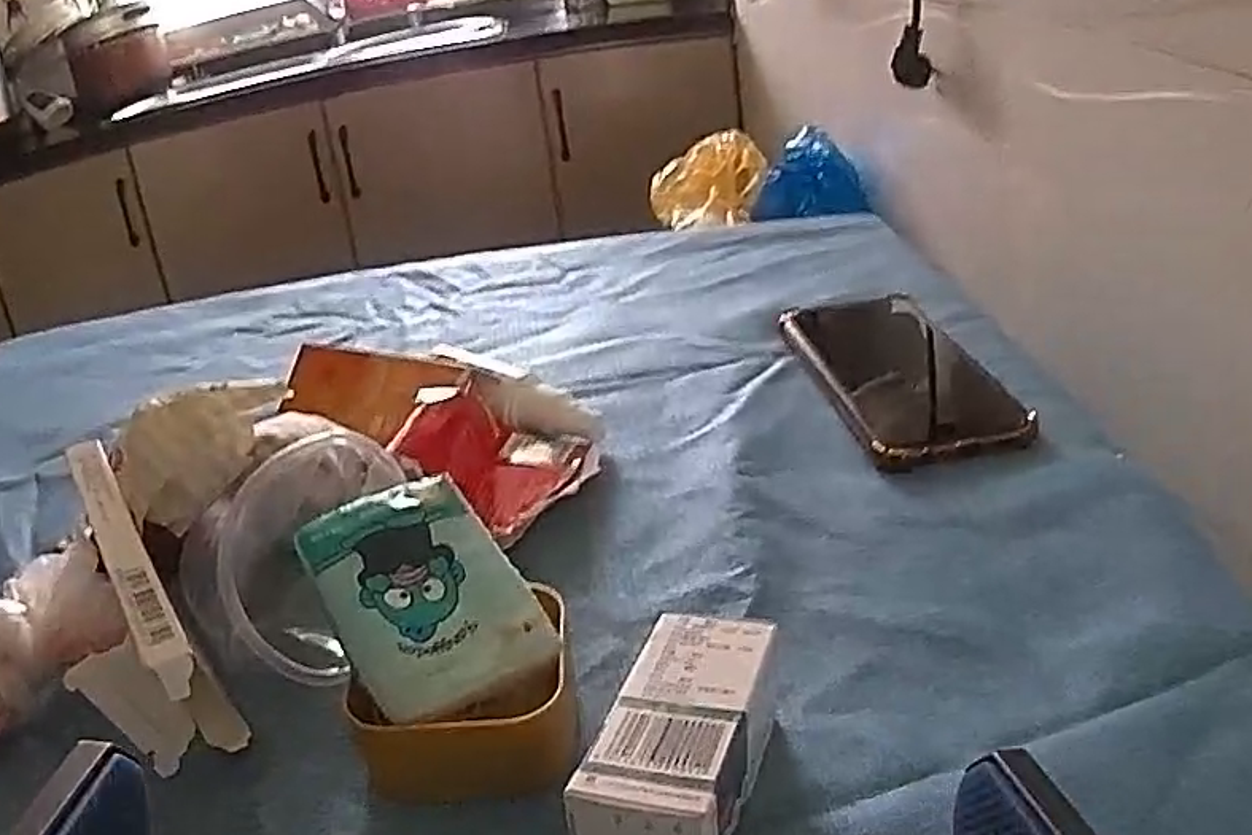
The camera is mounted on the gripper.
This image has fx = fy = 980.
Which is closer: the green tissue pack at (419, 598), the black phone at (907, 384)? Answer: green tissue pack
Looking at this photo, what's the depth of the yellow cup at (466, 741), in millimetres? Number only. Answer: 255
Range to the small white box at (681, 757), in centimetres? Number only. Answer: 22.3
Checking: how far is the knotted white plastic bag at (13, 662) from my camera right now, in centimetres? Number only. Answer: 29.2
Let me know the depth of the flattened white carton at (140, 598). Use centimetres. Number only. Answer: 27.6
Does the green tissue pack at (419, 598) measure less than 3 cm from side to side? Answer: No
